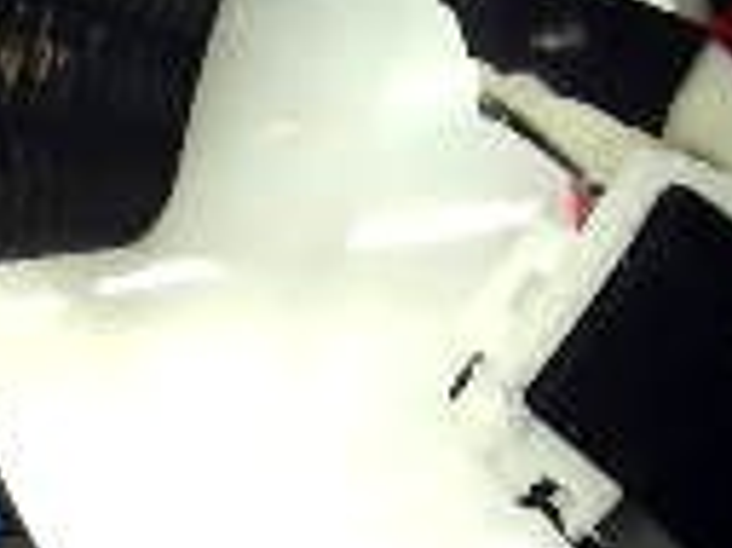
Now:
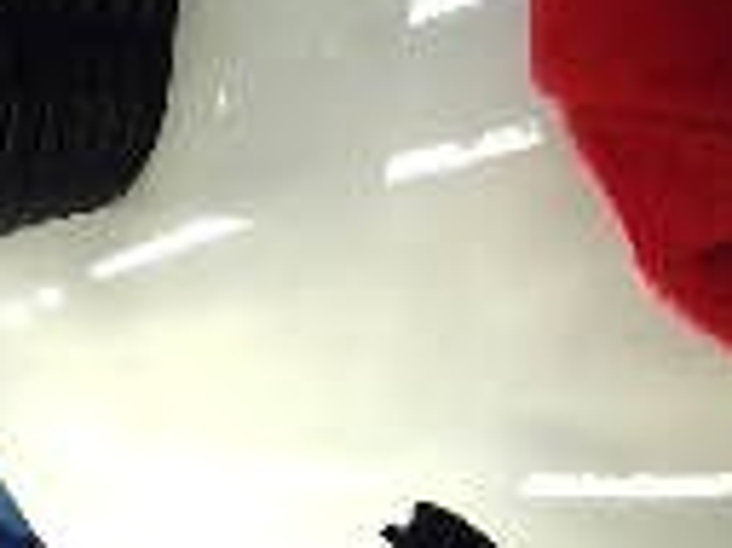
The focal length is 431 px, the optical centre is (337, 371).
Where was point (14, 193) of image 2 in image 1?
[51, 231]
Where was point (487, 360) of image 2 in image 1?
[344, 384]
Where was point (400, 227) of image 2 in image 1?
[297, 290]
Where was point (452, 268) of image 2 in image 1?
[326, 319]
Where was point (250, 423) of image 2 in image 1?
[193, 418]
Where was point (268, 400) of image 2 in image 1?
[207, 401]
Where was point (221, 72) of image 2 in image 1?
[202, 166]
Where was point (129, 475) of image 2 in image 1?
[100, 456]
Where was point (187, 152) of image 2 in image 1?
[174, 218]
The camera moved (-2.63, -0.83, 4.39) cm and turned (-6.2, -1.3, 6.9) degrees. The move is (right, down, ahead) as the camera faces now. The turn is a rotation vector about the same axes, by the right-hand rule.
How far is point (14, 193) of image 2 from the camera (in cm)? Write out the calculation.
Same point in image 1: (51, 231)
Lens distortion: too large to triangulate
Depth ≈ 8.3 cm
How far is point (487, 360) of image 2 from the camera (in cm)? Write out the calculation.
Same point in image 1: (344, 384)
Lens distortion: small
Corrected for the turn = (344, 384) rotated by (6.2, 1.3, -6.9) degrees = (353, 336)
Parallax in x = 353 − 487 = -134 px
Pixels from centre = 353 − 337 = 16 px
Depth = (focal length × move right − pixels from centre × move ahead) ÷ parallax = (431 × (-2.63) − 16 × 4.39) ÷ (-134) = (-1133.53 − 70.24) ÷ (-134) = -1203.77 ÷ (-134) = 9.0 cm
